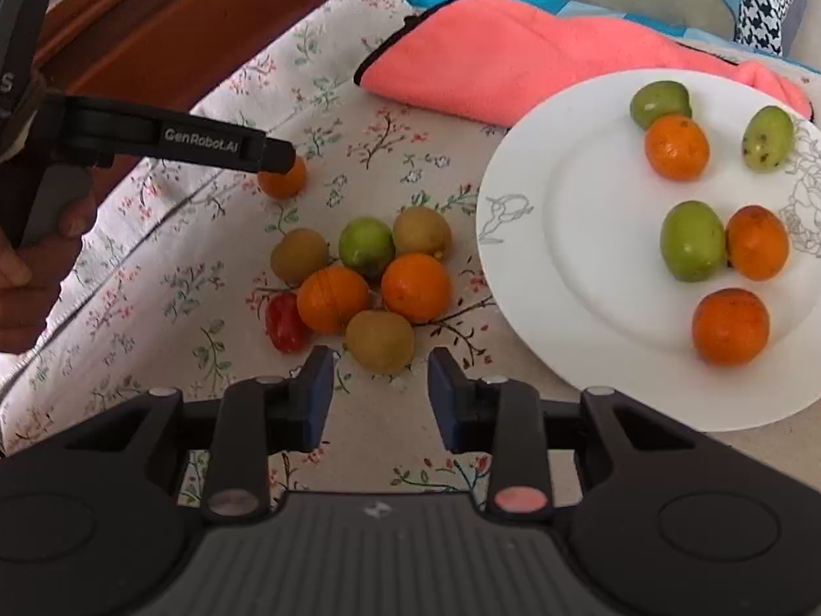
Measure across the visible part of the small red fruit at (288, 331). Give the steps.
Real span ≈ 3.0 cm
Edges: (273, 296), (297, 353)
Apparent span = √((297 - 273)² + (353 - 296)²) = 62 px
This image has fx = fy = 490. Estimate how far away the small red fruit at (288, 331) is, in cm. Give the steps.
Depth = focal length × real span / apparent span = 490 × 3.0 / 62 = 23.7 cm
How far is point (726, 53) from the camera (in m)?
0.26
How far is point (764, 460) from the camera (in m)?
0.12
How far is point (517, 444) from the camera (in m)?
0.07
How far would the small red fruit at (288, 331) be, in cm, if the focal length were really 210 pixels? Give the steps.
Depth = focal length × real span / apparent span = 210 × 3.0 / 62 = 10.2 cm
